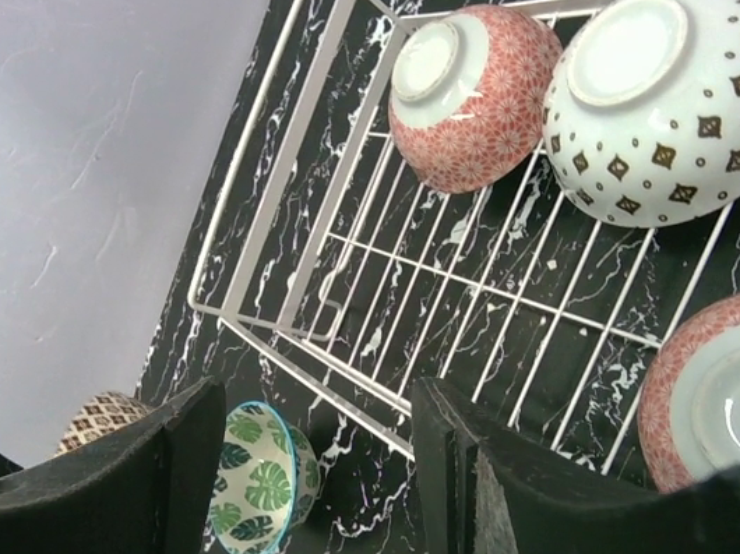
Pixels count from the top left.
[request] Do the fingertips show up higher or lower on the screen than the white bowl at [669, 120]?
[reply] The fingertips are lower in the camera image.
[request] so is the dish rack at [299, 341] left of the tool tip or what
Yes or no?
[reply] Yes.
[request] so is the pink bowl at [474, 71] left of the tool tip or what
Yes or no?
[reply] No.
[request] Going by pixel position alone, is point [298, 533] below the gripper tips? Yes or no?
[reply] Yes.
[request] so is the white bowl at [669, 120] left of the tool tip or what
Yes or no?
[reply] No.
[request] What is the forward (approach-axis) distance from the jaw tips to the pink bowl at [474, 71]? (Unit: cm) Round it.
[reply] About 21 cm, forward only.
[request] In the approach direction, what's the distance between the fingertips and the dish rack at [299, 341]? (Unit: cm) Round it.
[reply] 18 cm from the fingertips.
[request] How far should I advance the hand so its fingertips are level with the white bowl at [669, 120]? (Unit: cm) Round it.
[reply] That'd be 12 cm.
